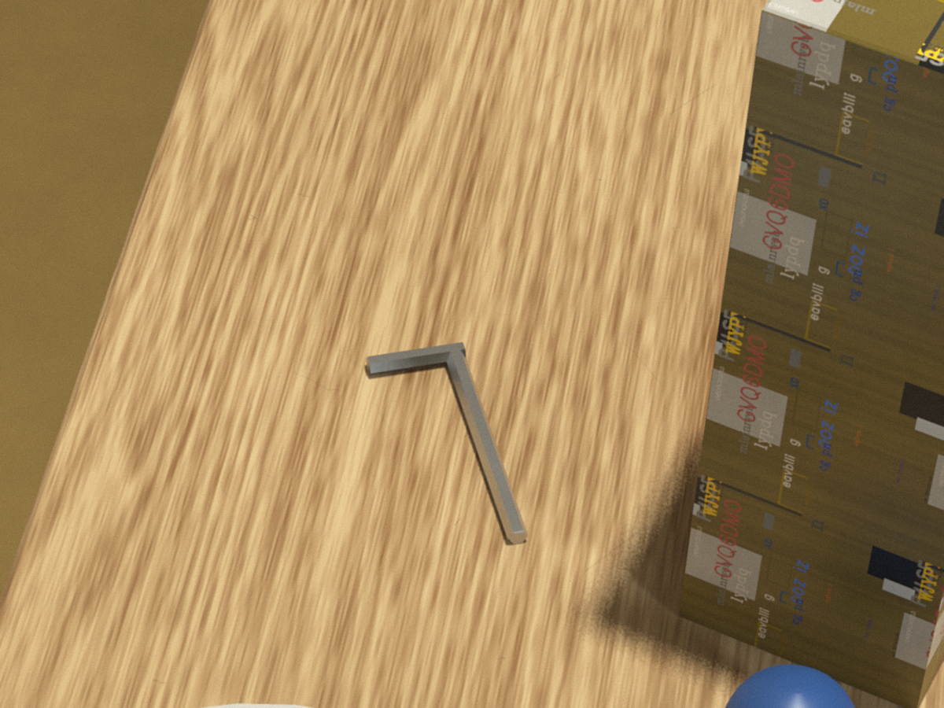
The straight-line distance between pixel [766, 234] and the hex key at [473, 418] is 17 centimetres.
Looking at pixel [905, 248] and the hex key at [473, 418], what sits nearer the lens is pixel [905, 248].
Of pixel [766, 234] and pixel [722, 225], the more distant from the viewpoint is pixel [722, 225].
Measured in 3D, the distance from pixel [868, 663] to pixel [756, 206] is 15 centimetres.
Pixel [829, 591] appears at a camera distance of 84 centimetres.
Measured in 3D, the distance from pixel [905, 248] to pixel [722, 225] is 23 centimetres.
